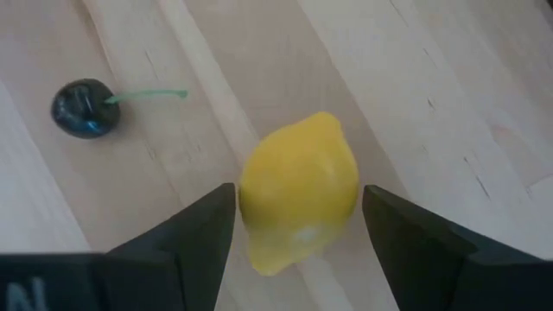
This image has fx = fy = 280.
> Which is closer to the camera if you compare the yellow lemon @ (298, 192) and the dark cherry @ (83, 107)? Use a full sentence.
Depth-wise, of the yellow lemon @ (298, 192) and the dark cherry @ (83, 107), the nearer is the yellow lemon.
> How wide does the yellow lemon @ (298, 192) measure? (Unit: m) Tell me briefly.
The yellow lemon @ (298, 192) is approximately 0.046m in width.
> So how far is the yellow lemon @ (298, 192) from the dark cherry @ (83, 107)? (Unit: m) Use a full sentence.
The straight-line distance between the yellow lemon @ (298, 192) and the dark cherry @ (83, 107) is 0.096m.
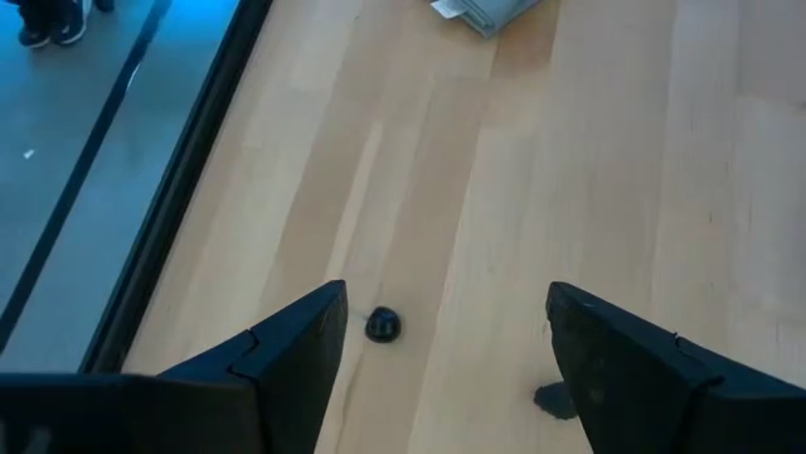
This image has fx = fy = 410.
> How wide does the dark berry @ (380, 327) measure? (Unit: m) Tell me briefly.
The dark berry @ (380, 327) is approximately 0.025m in width.
